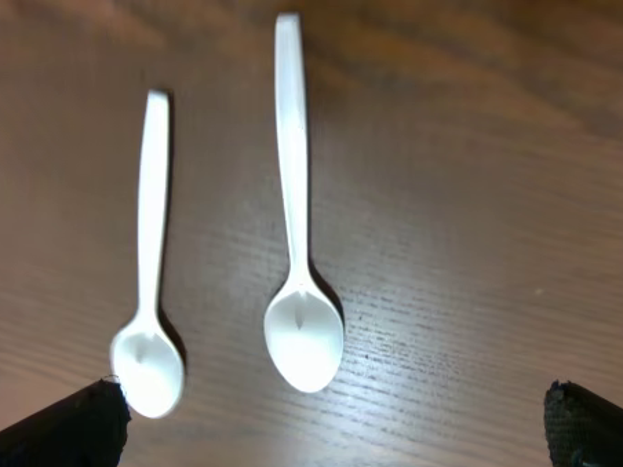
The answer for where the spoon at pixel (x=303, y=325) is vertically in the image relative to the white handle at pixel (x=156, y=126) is down.
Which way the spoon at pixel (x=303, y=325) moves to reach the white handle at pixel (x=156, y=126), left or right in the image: left.
